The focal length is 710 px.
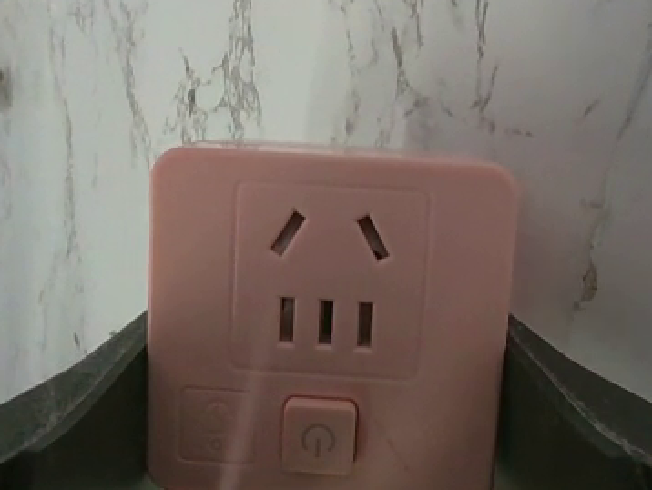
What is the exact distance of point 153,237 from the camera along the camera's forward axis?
0.116m

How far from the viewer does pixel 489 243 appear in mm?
112

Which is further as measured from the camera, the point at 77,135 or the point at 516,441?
the point at 77,135

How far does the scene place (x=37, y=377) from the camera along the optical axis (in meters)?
0.479

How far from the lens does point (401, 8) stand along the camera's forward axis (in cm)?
18.2

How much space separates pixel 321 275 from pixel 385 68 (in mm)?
93

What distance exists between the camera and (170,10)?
29.2 cm

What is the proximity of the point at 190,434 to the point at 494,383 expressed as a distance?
0.165ft

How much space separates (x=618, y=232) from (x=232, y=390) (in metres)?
0.079

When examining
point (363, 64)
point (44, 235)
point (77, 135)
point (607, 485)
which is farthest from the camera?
point (44, 235)

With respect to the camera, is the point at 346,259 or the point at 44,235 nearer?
the point at 346,259

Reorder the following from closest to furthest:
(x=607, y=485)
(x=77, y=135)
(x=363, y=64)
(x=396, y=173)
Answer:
1. (x=607, y=485)
2. (x=396, y=173)
3. (x=363, y=64)
4. (x=77, y=135)

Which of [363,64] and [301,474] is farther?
[363,64]

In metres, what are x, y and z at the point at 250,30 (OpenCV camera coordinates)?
(-0.026, -0.074, 0.243)

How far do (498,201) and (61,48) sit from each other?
0.364 metres

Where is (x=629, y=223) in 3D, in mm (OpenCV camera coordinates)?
(58, -4, 136)

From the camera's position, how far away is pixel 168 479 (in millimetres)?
120

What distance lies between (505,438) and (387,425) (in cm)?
2.1

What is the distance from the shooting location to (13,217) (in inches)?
20.07

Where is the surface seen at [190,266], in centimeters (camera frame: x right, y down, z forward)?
(-2.2, 0.3, 11.5)

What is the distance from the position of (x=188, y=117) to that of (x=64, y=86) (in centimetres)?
16.1

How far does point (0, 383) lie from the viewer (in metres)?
0.569

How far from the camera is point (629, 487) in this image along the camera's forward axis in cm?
7.0
